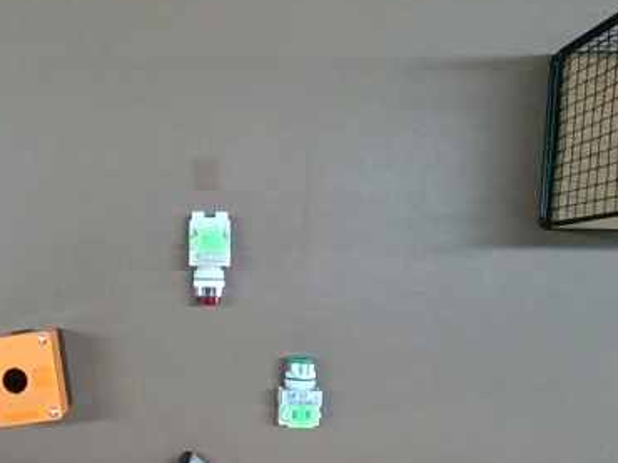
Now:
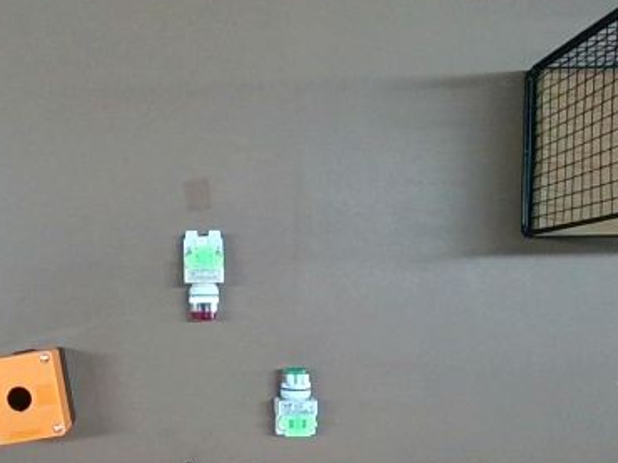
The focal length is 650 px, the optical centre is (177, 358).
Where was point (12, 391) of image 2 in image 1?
[8, 373]
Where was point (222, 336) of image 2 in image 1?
[226, 322]
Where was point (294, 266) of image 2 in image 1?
[303, 252]
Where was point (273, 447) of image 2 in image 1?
[274, 437]
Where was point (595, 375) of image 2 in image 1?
[608, 373]
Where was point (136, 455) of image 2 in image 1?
[133, 441]
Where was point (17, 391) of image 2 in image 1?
[13, 373]
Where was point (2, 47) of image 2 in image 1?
[6, 12]
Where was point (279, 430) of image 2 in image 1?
[282, 420]
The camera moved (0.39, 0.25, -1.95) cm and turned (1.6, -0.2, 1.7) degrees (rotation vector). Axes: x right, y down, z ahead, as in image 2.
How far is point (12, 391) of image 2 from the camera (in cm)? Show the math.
In image 1: (8, 373)
Lens distortion: small
Without the rotation = (8, 373) rotated by (-1.6, 0.2, -1.7) degrees = (11, 396)
Shift in y = 396 - 391 = 5 px, too small to triangulate
Depth: about 58.1 cm
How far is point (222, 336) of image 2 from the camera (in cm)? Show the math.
In image 1: (226, 322)
Lens distortion: small
Without the rotation = (226, 322) rotated by (-1.6, 0.2, -1.7) degrees = (227, 339)
Shift in x = 227 - 222 = 5 px, too small to triangulate
Depth: about 63.2 cm
